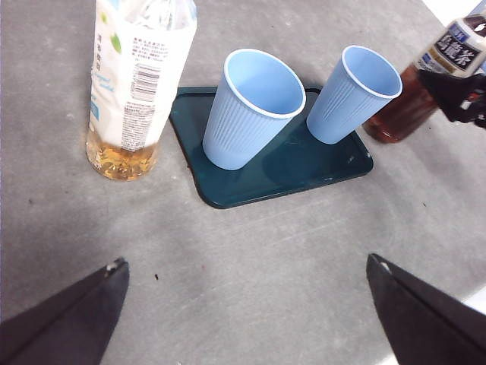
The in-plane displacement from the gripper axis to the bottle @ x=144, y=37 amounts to 6.3 cm left and 8.0 cm up.
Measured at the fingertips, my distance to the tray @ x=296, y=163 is 32.4 cm.
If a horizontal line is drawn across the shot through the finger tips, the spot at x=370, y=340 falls below it.
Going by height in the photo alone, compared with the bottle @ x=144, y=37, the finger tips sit lower.
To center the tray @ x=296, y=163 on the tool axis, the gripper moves 6.0 cm right and 5.8 cm down.
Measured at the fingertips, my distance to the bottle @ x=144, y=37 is 15.5 cm.
